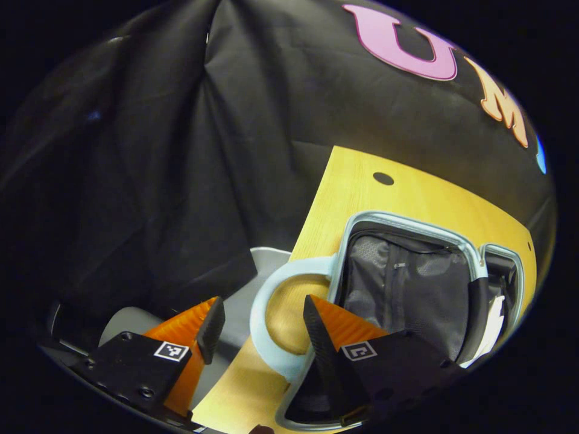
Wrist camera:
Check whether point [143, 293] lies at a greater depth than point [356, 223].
Yep
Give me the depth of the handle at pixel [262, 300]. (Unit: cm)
16.7 cm
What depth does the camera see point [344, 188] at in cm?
39.5 cm
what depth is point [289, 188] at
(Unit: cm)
72.8 cm
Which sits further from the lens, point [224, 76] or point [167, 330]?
Point [224, 76]
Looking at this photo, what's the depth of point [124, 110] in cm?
24.3 cm
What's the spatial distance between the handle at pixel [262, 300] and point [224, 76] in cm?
60.8 cm
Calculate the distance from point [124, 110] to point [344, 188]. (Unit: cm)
53.6 cm
